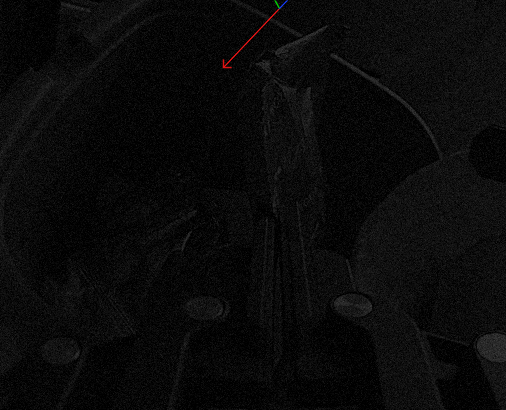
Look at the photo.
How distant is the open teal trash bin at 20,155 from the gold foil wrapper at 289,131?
10.1 centimeters
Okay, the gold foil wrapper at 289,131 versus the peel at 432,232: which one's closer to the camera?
The gold foil wrapper
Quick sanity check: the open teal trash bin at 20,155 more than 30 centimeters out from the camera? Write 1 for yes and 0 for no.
0
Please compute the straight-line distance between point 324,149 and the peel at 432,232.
12.4 centimeters
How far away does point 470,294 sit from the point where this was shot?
19.6 centimeters
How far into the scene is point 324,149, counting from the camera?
28.0 centimeters
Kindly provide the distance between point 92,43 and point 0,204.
8.2 centimeters
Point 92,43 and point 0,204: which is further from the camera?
Point 92,43
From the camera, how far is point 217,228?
28.9 centimeters
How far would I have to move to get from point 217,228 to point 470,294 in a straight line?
15.5 centimeters
